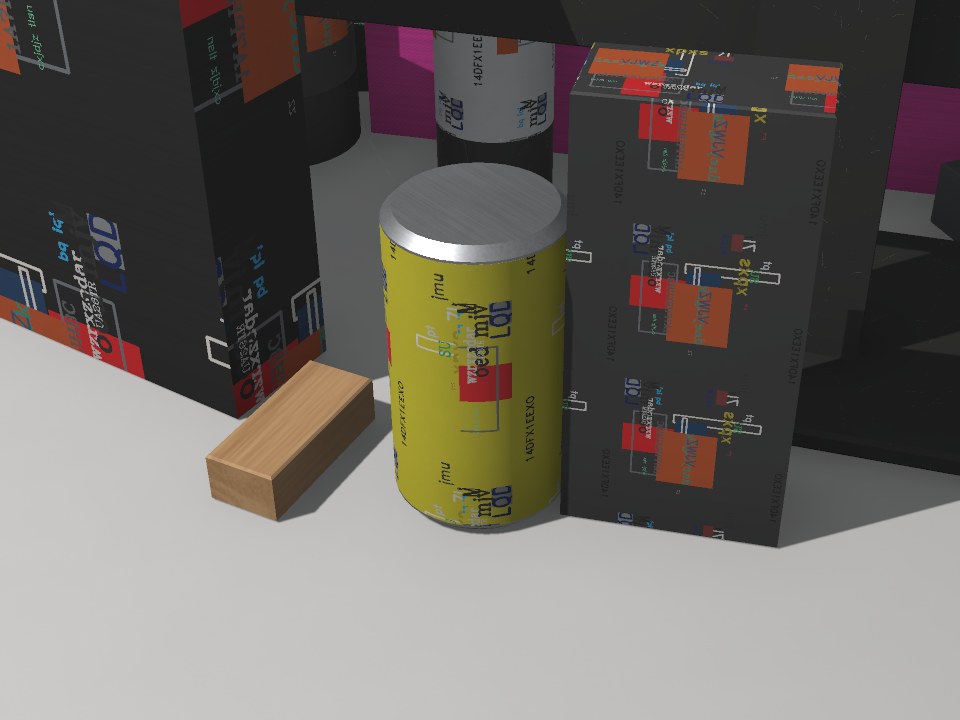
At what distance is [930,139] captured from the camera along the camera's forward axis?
72.2 cm

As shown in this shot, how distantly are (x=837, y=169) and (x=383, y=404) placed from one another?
0.206m

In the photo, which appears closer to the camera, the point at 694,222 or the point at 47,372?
the point at 694,222

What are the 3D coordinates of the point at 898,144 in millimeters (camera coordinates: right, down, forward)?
(213, -109, 728)

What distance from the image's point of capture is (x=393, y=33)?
0.769 meters

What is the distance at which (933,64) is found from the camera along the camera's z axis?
0.549 metres

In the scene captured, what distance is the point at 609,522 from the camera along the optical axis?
535mm

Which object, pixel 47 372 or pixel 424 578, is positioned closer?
pixel 424 578

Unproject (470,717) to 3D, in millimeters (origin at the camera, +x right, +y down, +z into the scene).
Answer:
(-3, 115, 459)

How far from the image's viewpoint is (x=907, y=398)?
579 mm

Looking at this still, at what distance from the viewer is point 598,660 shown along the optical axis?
47.9 centimetres

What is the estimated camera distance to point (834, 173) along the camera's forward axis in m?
0.558

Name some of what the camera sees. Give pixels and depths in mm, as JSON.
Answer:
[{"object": "can", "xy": [476, 341], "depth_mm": 480}]

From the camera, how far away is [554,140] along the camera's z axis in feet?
2.557

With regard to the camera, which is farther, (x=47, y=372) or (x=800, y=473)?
(x=47, y=372)

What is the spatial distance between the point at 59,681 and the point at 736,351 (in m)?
0.250

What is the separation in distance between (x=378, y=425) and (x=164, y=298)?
100mm

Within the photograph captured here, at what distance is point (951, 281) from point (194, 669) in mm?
380
